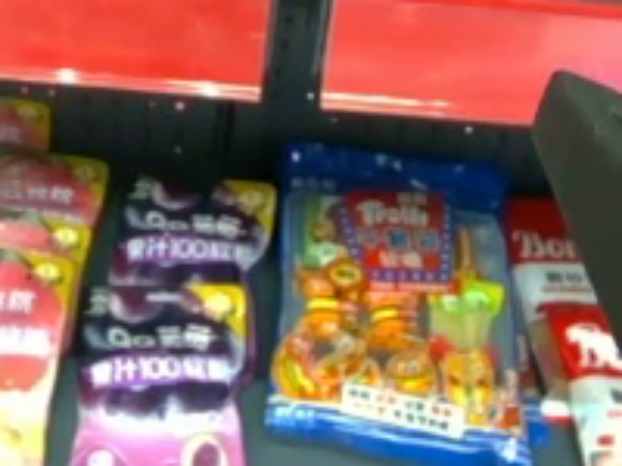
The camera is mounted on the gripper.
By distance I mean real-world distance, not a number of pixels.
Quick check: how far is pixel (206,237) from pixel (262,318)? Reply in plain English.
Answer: Roughly 0.069 m in a straight line.
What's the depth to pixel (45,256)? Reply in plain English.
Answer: 0.682 m from the camera.
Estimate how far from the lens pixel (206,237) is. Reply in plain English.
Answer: It's 0.732 m away.
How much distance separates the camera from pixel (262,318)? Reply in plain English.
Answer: It's roughly 0.716 m from the lens.
